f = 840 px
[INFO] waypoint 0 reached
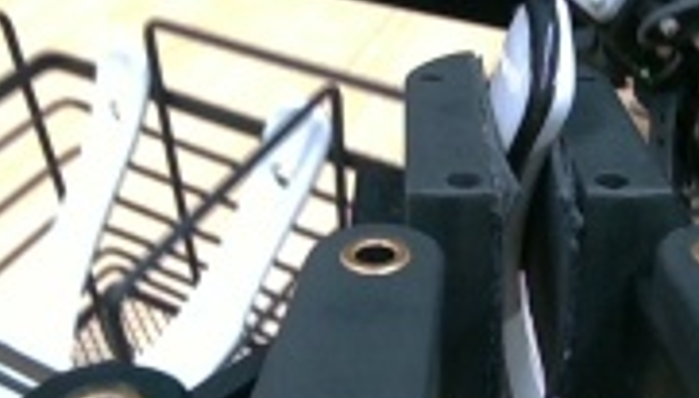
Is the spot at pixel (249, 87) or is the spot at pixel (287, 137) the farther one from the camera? spot at pixel (249, 87)
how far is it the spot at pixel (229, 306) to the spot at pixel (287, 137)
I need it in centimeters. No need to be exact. 4
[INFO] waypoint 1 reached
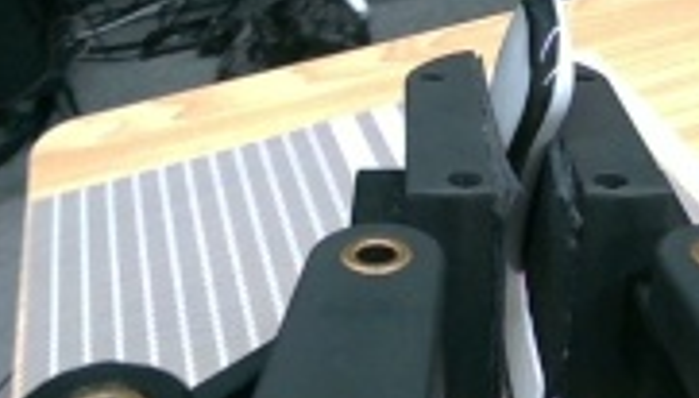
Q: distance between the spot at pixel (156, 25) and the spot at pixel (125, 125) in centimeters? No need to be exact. 153
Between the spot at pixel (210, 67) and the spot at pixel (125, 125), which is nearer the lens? spot at pixel (125, 125)
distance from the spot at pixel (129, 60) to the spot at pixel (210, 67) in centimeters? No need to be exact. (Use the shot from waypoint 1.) 20
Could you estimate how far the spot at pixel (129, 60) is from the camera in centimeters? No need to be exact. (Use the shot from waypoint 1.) 181
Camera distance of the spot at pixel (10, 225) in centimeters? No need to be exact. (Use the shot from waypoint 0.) 38
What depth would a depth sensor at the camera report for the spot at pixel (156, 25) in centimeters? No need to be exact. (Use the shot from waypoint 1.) 191
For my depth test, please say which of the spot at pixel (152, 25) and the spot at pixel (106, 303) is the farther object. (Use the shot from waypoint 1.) spot at pixel (152, 25)
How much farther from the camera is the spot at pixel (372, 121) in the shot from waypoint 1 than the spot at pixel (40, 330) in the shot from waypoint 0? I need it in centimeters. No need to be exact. 20
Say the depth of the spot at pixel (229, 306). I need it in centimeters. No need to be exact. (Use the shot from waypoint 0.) 21
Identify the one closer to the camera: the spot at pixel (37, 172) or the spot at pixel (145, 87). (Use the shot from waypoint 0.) spot at pixel (145, 87)
